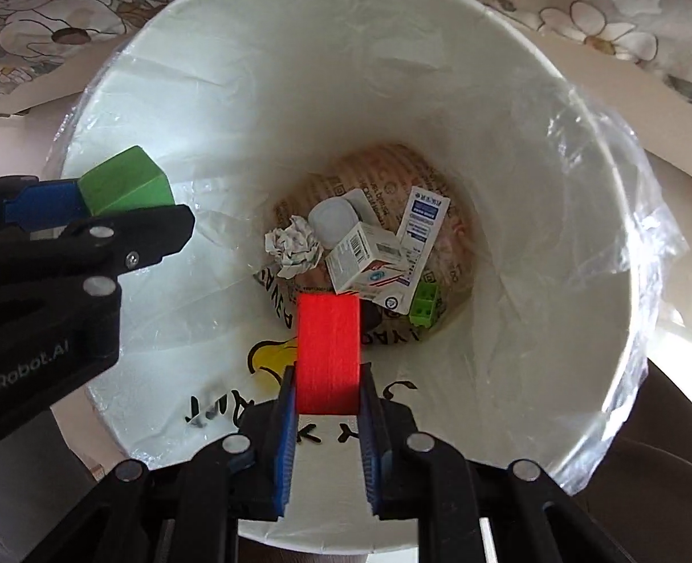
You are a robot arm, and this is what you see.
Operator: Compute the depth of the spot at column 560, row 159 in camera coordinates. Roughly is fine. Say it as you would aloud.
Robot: Eighty-two millimetres.
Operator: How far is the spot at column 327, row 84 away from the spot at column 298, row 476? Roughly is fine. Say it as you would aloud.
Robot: Two hundred thirty-three millimetres.
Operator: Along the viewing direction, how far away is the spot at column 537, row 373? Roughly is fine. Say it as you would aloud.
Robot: One hundred fifteen millimetres.
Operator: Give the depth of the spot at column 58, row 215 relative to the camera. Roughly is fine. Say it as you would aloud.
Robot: Ninety-four millimetres.
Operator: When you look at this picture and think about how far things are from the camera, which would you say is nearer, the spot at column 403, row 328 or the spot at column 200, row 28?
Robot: The spot at column 200, row 28.
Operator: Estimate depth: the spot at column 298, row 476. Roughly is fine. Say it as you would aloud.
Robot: One hundred seventy millimetres.
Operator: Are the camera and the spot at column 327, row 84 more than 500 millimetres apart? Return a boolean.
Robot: False
